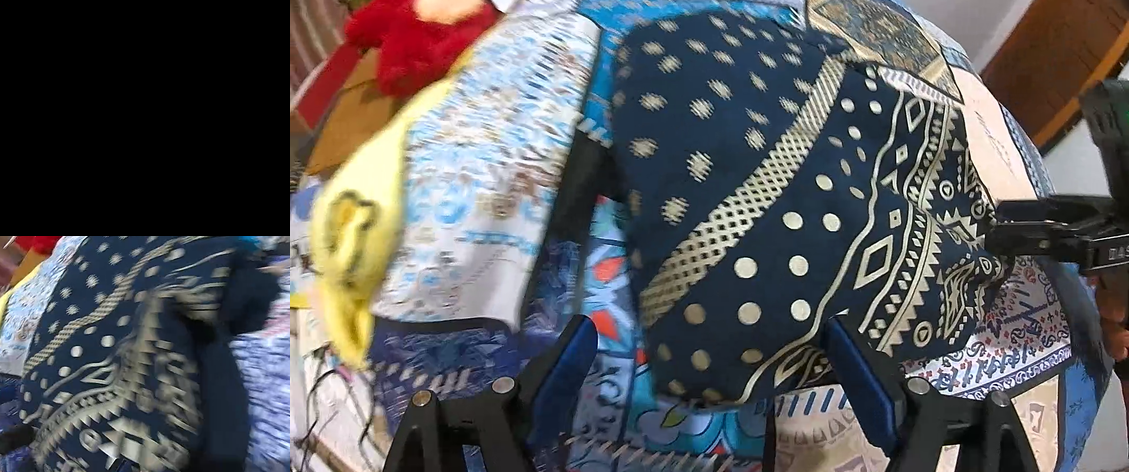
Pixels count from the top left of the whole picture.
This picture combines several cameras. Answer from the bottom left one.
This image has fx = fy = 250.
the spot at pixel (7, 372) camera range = 29.0 cm.
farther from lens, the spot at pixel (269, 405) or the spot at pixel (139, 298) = The spot at pixel (139, 298).
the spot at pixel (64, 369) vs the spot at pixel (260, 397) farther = The spot at pixel (64, 369).
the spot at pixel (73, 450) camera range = 13.1 cm.
